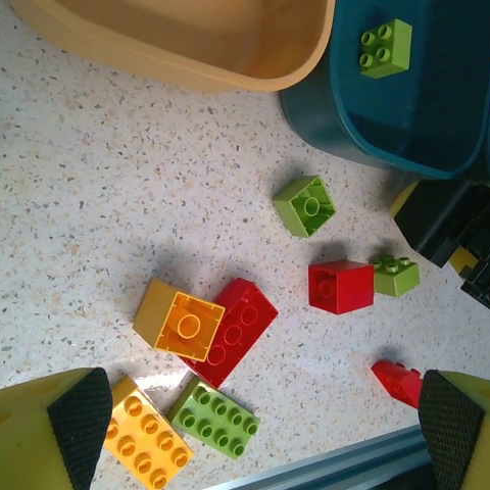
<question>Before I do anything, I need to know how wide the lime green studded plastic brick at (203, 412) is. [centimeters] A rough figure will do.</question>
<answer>Somewhere near 3 cm.</answer>
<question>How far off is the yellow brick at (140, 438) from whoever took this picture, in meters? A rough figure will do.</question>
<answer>0.22 m or so.</answer>
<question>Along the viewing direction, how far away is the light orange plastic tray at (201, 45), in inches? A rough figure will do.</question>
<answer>Somewhere near 9 in.</answer>
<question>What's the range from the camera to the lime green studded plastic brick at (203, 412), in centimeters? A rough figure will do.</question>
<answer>About 26 cm.</answer>
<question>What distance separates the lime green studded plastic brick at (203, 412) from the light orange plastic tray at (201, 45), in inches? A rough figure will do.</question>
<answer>~9 in</answer>
